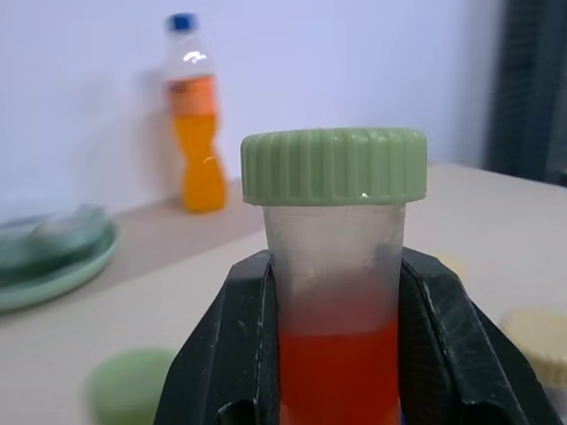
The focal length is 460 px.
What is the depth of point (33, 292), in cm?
42.1
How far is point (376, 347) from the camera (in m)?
0.083
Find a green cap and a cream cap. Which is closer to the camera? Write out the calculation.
Green cap: at (326, 167), depth: about 7.3 cm
Cream cap: at (562, 348), depth: about 16.0 cm
Comparison: 7.3 < 16.0
Closer: green cap
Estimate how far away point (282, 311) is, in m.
0.087
